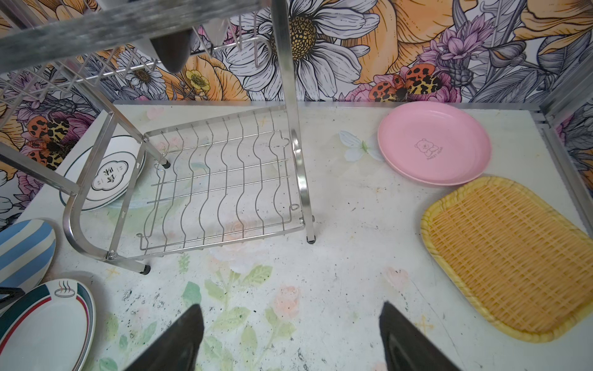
Q1. Along the direction of approach, how far does the yellow woven-look plate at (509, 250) lie ahead of the tips?
1: 12.3 inches
2: 4.1 inches
3: 2.3 inches
4: 7.1 inches
A1. 4

Q2. Work out how far the gripper fingertips are from the steel dish rack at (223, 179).
1: 24.3 inches
2: 38.0 inches
3: 59.4 inches
4: 15.6 inches
A2. 4

Q3. how much to nudge the hand left or right for the yellow woven-look plate
1: right 13.1 inches
2: left 13.1 inches
A3. 1

